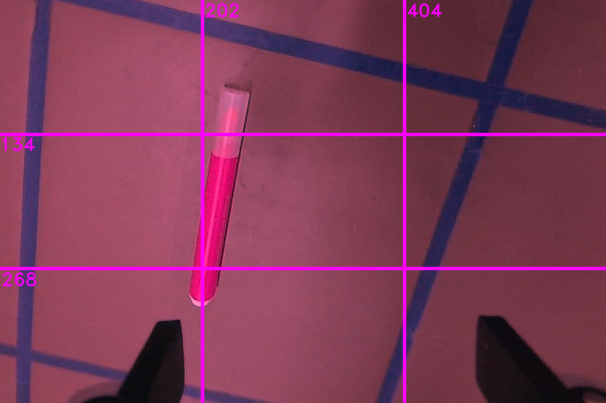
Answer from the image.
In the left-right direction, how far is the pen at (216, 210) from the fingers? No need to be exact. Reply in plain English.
5 cm to the left, approximately.

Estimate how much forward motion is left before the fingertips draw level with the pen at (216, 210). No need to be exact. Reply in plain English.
The pen at (216, 210) is 11 cm ahead.

